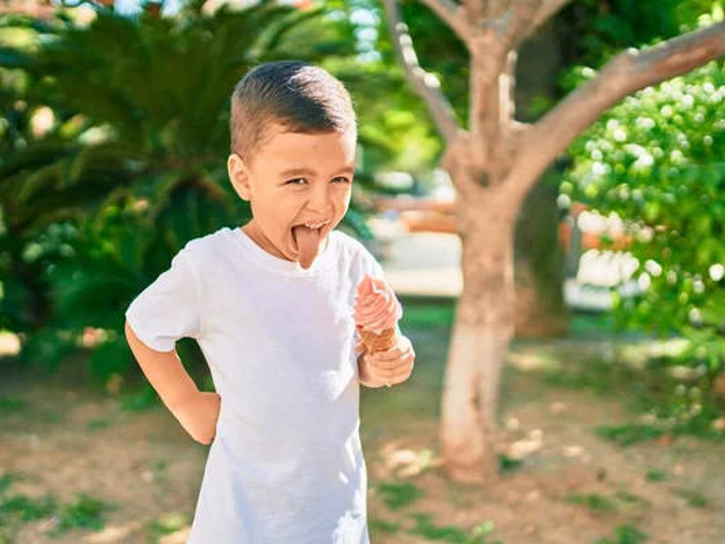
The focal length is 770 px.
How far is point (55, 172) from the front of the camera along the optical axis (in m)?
5.13

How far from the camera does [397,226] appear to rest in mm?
23021

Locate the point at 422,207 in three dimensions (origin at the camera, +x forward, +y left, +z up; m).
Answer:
(26.88, -2.08, 2.25)

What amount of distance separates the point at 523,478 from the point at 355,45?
11.3 ft

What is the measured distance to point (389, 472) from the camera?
4.09 meters

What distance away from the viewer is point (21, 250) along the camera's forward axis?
611 cm

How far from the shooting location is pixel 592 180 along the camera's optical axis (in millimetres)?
4315

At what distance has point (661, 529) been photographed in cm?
346

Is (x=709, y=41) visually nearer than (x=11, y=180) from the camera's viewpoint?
Yes

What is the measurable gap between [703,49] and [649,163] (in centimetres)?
97

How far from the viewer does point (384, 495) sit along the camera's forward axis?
3799 mm

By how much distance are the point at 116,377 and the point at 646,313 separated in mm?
3537

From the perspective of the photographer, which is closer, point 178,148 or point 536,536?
point 536,536

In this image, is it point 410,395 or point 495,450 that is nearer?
point 495,450

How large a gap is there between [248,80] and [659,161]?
303cm

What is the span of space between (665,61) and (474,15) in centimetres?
94

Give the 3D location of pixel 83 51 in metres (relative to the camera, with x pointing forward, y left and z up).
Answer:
(5.27, 1.91, 1.52)

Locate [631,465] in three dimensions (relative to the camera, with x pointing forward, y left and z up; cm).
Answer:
(415, -144, -103)

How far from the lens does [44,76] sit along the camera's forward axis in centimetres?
574

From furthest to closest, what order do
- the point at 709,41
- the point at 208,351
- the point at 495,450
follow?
1. the point at 495,450
2. the point at 709,41
3. the point at 208,351

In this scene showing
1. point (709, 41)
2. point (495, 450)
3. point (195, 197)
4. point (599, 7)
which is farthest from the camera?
point (599, 7)

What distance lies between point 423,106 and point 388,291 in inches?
240

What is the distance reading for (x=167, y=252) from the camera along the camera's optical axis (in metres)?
5.33
